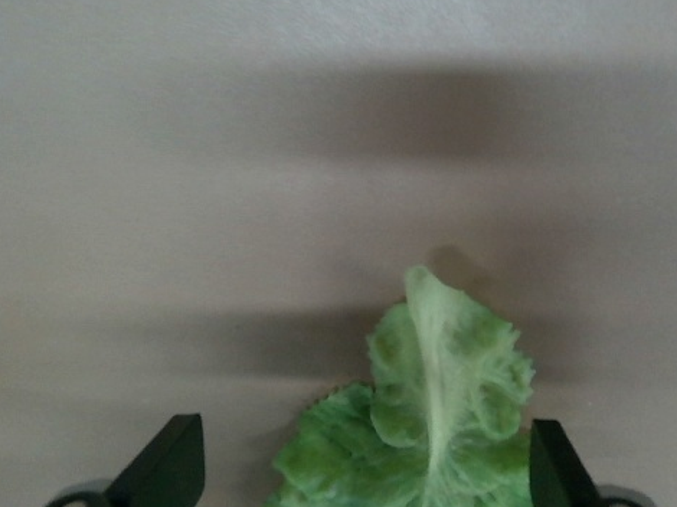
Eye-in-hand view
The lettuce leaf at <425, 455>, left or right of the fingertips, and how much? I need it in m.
right: 0.018 metres
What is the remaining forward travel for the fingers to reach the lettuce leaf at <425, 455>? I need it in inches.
1.7 inches
